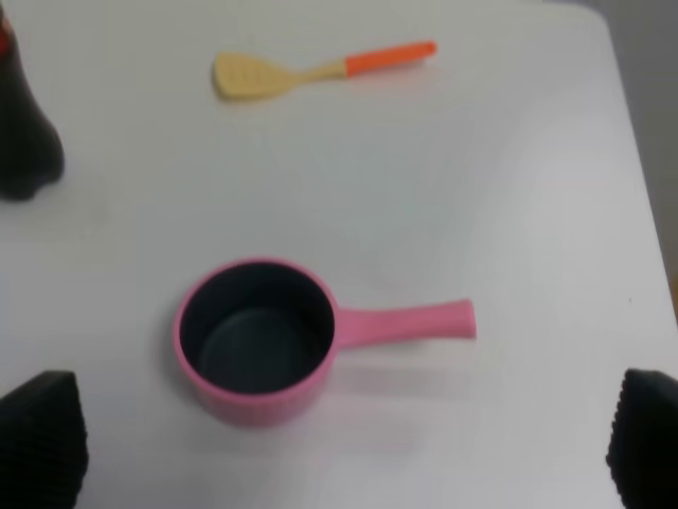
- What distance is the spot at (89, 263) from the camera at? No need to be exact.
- It's 0.41m away.
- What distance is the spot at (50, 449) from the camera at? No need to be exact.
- It's 0.10m away.
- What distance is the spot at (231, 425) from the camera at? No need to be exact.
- It's 0.36m away.
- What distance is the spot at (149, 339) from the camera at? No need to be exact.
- It's 0.38m away.
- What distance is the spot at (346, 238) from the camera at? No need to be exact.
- It's 0.44m away.
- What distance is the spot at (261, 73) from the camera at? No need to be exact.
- It's 0.52m away.
